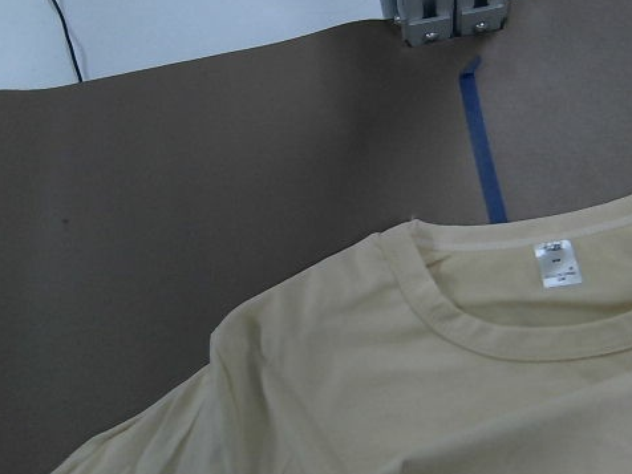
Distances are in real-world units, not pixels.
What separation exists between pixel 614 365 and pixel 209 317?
0.223 m

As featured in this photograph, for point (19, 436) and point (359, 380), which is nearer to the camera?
point (359, 380)

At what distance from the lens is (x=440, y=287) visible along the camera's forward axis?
0.352 metres

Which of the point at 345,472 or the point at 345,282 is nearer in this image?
the point at 345,472

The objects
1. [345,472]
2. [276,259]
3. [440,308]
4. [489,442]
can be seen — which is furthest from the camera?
[276,259]

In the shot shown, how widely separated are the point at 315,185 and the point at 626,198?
18.1cm

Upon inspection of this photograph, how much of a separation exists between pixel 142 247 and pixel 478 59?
252 millimetres

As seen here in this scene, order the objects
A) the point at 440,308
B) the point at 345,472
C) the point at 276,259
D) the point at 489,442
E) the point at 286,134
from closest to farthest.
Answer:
the point at 489,442, the point at 345,472, the point at 440,308, the point at 276,259, the point at 286,134

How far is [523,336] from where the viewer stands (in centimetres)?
33.2

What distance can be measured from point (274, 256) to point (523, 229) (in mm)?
148

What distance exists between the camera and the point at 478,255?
354 mm

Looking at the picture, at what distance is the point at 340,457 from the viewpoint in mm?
326

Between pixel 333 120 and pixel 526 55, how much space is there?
0.433ft

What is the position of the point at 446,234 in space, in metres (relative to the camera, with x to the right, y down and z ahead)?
(0.077, -0.002, 0.362)

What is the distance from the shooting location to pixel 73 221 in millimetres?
412

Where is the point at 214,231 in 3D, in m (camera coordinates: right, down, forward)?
(-0.065, -0.003, 0.390)

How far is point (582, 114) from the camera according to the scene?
0.376m

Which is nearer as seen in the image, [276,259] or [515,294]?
[515,294]

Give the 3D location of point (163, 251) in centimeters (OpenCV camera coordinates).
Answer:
(-9.7, 0.9, 39.1)

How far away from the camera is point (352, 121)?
0.403 m

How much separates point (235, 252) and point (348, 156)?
0.095 metres

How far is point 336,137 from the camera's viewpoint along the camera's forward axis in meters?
0.401

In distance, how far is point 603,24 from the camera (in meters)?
0.397
